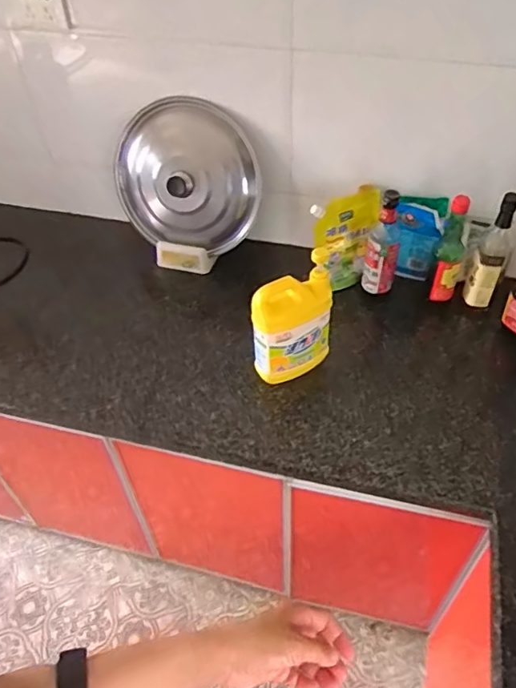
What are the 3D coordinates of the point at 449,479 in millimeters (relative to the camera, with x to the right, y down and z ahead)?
(304, 214, 835)

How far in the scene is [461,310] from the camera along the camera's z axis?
1078 mm

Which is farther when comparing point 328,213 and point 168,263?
point 168,263

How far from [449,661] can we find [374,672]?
0.187m

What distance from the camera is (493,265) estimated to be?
991 millimetres

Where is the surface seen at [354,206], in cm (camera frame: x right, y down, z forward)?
(19.7, -28.0, 105.6)

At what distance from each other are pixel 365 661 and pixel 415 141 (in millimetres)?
1218

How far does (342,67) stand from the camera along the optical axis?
1.000 m

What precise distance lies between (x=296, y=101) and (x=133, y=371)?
633 mm

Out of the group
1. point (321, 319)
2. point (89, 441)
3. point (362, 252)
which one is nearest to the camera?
point (321, 319)

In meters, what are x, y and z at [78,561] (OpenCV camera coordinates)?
(-0.486, 0.589, 1.491)

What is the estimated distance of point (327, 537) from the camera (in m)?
1.571

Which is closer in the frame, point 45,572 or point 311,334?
point 311,334

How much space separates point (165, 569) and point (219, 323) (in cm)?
77.9

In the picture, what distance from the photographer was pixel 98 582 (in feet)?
4.807

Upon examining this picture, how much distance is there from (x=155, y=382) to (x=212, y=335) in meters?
0.152

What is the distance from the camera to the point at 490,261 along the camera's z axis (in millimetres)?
982

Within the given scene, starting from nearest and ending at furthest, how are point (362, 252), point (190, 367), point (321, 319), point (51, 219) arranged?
1. point (321, 319)
2. point (190, 367)
3. point (362, 252)
4. point (51, 219)

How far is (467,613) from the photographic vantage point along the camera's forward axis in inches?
53.12

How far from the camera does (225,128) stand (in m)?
1.108

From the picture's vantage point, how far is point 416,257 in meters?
1.122

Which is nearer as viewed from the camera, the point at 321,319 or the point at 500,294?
the point at 321,319

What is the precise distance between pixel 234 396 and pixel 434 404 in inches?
14.07
